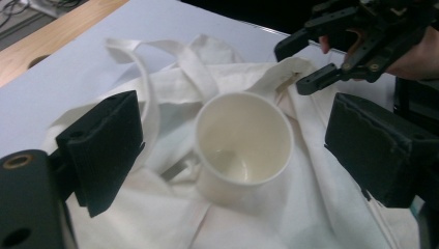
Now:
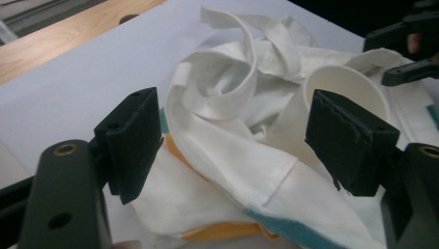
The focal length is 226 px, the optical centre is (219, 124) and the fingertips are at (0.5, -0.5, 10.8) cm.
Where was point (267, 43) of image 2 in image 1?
[177, 70]
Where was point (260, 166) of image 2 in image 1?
[167, 225]
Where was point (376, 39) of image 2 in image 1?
[284, 49]
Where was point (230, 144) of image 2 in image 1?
[133, 205]
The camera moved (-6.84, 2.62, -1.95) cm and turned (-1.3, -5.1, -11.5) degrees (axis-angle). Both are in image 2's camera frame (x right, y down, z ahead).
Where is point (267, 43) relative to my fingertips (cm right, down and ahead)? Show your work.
Same point in image 1: (177, 70)
Lens distortion: small
Without the rotation = (177, 70) rotated by (1.3, 5.1, 11.5) degrees = (209, 60)
Shift in x = 209 − 267 = -58 px
Pixels from centre = 209 − 219 = -10 px
Depth = (focal length × move right − pixels from centre × move ahead) / shift = (226 × (-6.84) − (-10) × (-1.95)) / (-58) = (-1545.84 − 19.5) / (-58) = -1565.34 / (-58) = 27.0 cm
Right of the camera = (x − centre x) × depth / focal length = (267 − 219) × 27.0 / 226 = 5.7 cm
Down from the camera = (y − centre y) × depth / focal length = (43 − 124) × 27.0 / 226 = -9.7 cm
From the fingertips = (right, down, depth) − fingertips = (5.7, -9.7, 27.0) − (0.5, -0.5, 10.8) = (5.2, -9.2, 16.2) cm
Between the fingers? no
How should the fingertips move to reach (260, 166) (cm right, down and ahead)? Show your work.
Same point in image 1: (167, 225)
Lens distortion: small
Without the rotation = (167, 225) rotated by (1.3, 5.1, 11.5) degrees = (170, 207)
Shift in x = 170 − 260 = -90 px
Pixels from centre = 170 − 219 = -49 px
Depth = (focal length × move right − pixels from centre × move ahead) / shift = (226 × (-6.84) − (-49) × (-1.95)) / (-90) = (-1545.84 − 95.55) / (-90) = -1641.39 / (-90) = 18.2 cm
Right of the camera = (x − centre x) × depth / focal length = (260 − 219) × 18.2 / 226 = 3.3 cm
Down from the camera = (y − centre y) × depth / focal length = (166 − 124) × 18.2 / 226 = 3.4 cm
From the fingertips = (right, down, depth) − fingertips = (3.3, 3.4, 18.2) − (0.5, -0.5, 10.8) = (2.8, 3.9, 7.4) cm
Between the fingers? no
